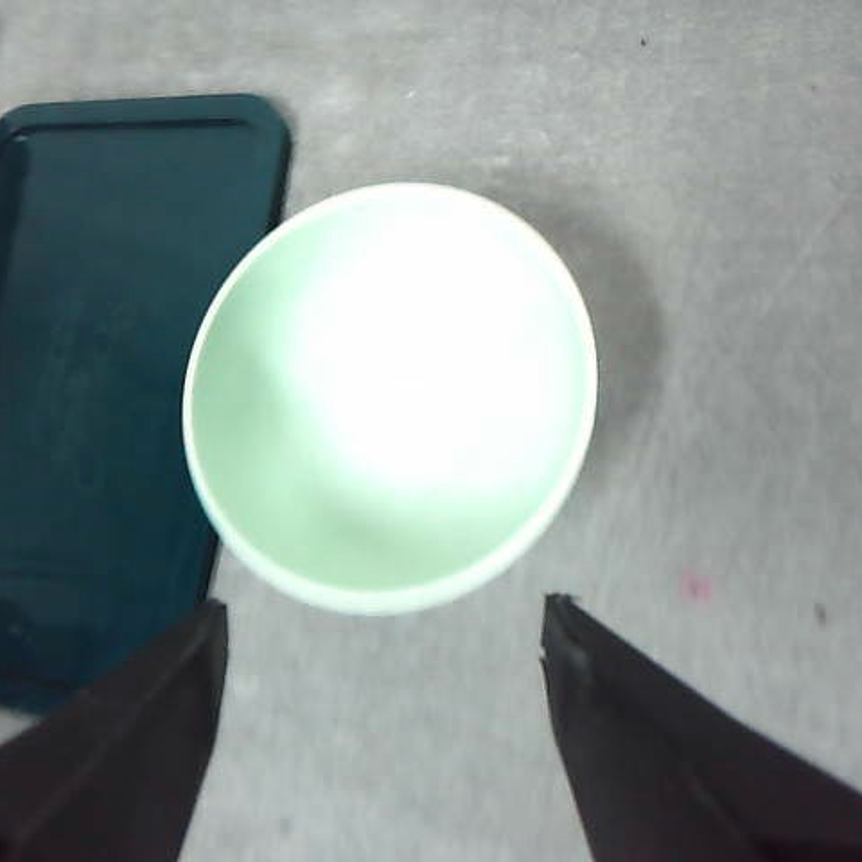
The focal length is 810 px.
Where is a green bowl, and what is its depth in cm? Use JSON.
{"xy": [392, 390], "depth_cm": 31.8}
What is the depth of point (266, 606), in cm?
31.2
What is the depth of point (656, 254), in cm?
29.7
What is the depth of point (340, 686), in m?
0.296
